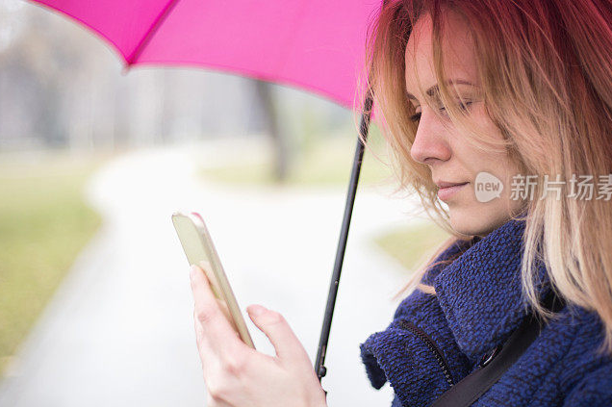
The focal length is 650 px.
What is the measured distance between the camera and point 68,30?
81.3 feet

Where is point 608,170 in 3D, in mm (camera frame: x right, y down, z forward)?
(617, -67, 1319)

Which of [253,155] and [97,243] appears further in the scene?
[253,155]

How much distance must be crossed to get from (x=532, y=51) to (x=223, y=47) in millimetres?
1343

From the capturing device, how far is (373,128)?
2477mm

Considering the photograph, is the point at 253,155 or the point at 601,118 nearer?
the point at 601,118

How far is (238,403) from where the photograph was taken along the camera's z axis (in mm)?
1240

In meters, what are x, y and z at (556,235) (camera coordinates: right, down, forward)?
(0.48, 0.06, 1.24)

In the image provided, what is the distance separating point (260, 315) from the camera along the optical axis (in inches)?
52.0

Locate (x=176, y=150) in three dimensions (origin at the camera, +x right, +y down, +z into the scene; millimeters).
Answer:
(-8456, -3462, 42075)

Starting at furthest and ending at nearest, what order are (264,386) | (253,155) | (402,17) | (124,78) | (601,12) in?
(124,78), (253,155), (402,17), (601,12), (264,386)

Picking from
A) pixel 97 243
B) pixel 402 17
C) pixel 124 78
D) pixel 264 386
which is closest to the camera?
pixel 264 386

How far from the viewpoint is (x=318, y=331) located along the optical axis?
6025 mm

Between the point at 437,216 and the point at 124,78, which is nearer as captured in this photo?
the point at 437,216

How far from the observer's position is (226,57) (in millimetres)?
2468

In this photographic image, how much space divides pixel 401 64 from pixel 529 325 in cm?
83

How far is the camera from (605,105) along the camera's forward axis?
138 cm

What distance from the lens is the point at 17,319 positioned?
644cm

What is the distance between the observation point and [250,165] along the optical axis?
27004 millimetres

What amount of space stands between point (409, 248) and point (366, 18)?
7196 mm

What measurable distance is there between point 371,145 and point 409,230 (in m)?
8.65

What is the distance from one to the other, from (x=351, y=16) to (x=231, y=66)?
1.73 ft

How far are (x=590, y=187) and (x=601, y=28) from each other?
0.38m
